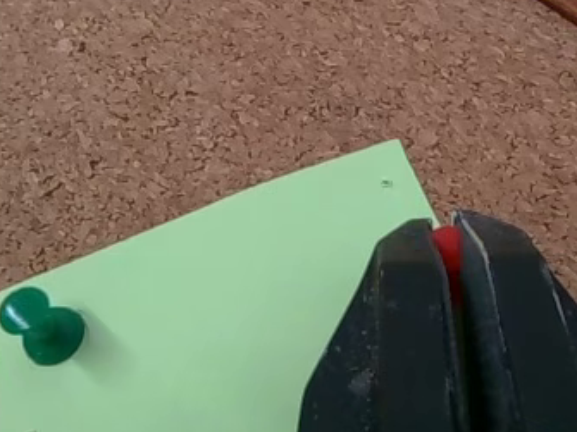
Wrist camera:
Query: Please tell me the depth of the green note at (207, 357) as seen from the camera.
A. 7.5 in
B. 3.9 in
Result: B. 3.9 in
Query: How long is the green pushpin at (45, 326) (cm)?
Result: 1.3 cm.
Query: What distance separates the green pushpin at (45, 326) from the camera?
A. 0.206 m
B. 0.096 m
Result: B. 0.096 m
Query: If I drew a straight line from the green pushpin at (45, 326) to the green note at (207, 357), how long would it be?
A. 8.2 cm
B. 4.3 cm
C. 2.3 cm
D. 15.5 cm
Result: C. 2.3 cm
